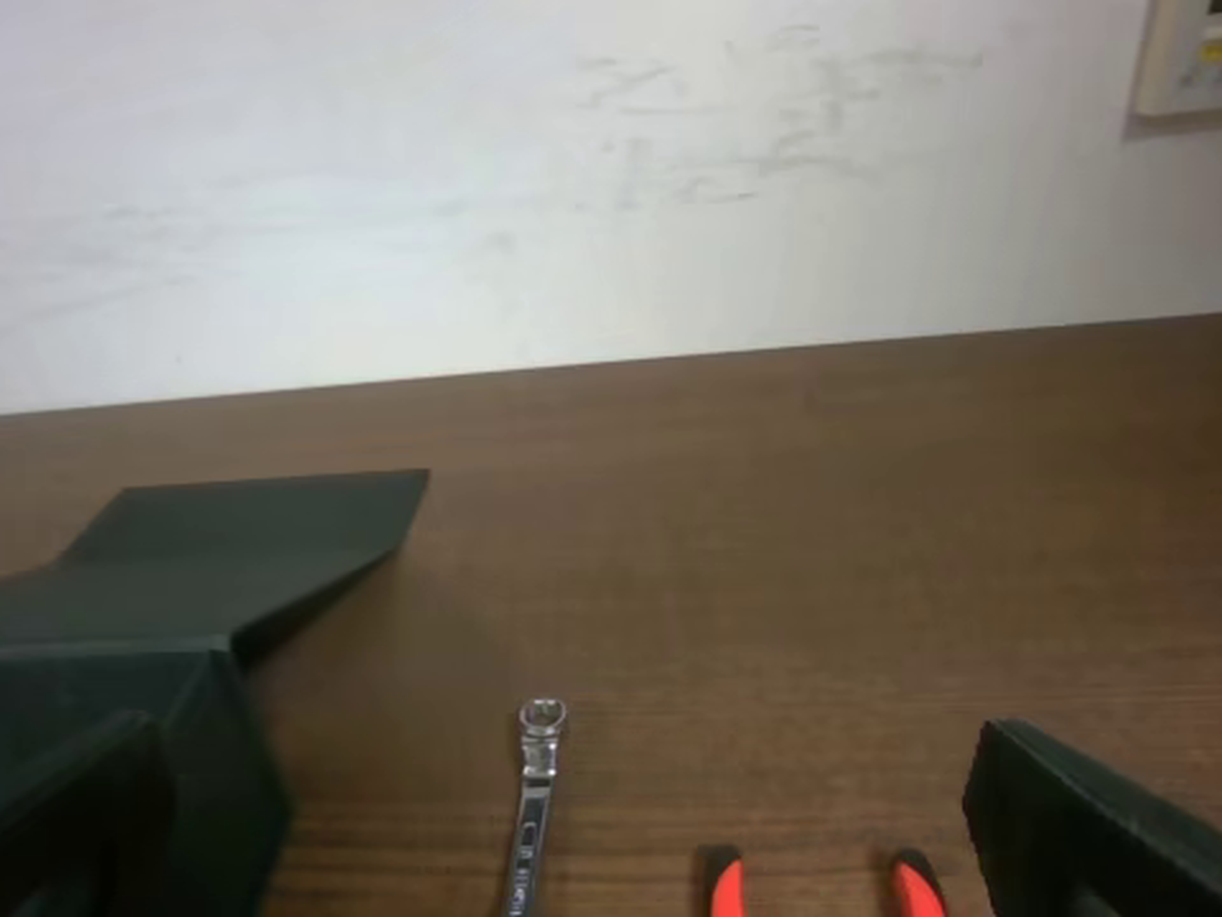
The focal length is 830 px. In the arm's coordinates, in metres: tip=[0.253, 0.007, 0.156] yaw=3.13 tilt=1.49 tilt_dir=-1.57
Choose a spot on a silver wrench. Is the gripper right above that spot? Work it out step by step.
Silver wrench: pixel (543, 711)
Spot straight below the gripper: below the picture
Error right in the picture ≈ -0.030 m
Error up in the picture ≈ 0.168 m
Picture right, in the arm's axes = (cos(yaw), sin(yaw)) = (cos(3.13), sin(3.13)) = (-1.000, 0.012)
Picture up, in the arm's axes = (-sin(yaw), cos(yaw)) = (-0.012, -1.000)
Move = error right × picture right + error up × picture up = -0.030 × (-1.000, 0.012) + 0.168 × (-0.012, -1.000) = (0.028, -0.168) m
New position = tip + move = (0.253, 0.007) + (0.028, -0.168) = (0.281, -0.161) m
Length of the move = √(0.028² + (-0.168)²) = 0.170 m
Lined up (within 0.02 m)? 0.170 ≥ 0.02, so no
